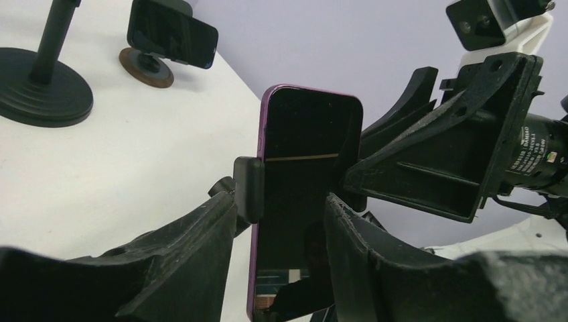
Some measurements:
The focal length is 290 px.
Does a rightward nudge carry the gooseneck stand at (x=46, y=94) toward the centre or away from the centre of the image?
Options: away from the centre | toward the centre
toward the centre
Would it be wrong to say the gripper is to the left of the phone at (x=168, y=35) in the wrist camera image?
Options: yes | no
yes
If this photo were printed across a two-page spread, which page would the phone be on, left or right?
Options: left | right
left
